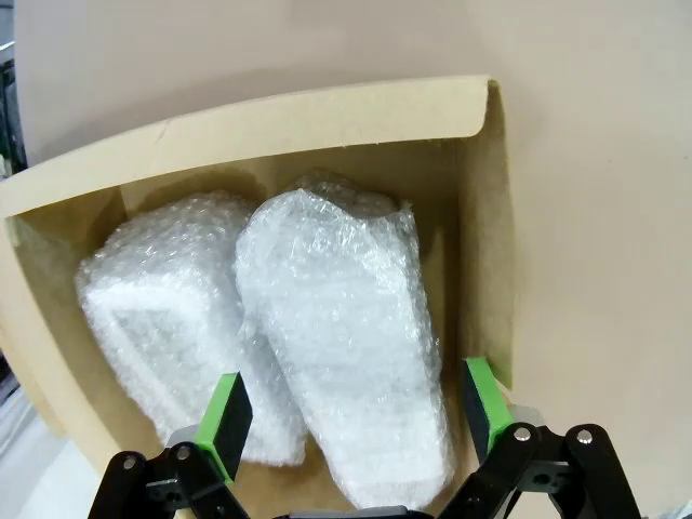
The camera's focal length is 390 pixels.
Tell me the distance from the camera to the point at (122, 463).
8.4 centimetres.
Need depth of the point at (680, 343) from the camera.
20.6 centimetres.
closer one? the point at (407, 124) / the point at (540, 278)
The point at (407, 124).
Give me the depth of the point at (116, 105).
17.8 centimetres.
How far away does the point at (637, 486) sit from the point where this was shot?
28.7 centimetres.
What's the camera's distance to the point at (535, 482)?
8.8 centimetres.
